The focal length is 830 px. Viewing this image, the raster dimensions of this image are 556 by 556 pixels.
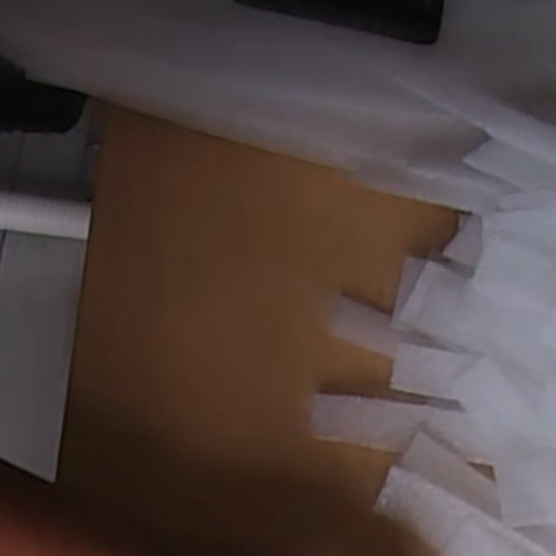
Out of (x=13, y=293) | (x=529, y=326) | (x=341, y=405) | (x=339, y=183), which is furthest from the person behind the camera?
(x=13, y=293)

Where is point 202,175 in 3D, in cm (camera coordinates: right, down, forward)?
(-4.7, -6.5, 51.9)

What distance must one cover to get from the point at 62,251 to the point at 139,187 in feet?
3.184

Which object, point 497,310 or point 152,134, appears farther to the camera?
point 152,134

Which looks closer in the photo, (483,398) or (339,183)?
(483,398)

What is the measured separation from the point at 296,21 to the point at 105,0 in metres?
0.135

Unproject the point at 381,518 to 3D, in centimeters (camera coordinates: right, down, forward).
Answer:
(5.0, 11.3, 39.4)

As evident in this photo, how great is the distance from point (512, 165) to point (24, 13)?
0.330m

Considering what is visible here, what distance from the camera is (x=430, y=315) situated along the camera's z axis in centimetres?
42.6

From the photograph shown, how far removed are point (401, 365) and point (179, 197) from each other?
7.07 inches

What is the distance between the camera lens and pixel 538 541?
1.230 ft

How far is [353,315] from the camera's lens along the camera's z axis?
18.90 inches

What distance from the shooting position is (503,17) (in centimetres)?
61.6

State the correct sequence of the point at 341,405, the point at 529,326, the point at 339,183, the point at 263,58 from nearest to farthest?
1. the point at 529,326
2. the point at 341,405
3. the point at 339,183
4. the point at 263,58

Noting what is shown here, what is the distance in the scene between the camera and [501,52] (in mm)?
585

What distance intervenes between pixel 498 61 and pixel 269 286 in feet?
0.789

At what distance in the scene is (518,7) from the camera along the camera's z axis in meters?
0.624

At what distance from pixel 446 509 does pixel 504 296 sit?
10.6cm

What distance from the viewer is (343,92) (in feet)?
1.813

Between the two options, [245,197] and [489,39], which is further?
[489,39]

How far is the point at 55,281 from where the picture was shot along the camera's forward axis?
1.455 meters

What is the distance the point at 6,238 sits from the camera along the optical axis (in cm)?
143.5

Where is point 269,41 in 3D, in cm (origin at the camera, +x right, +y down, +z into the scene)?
(-0.6, -16.5, 57.0)
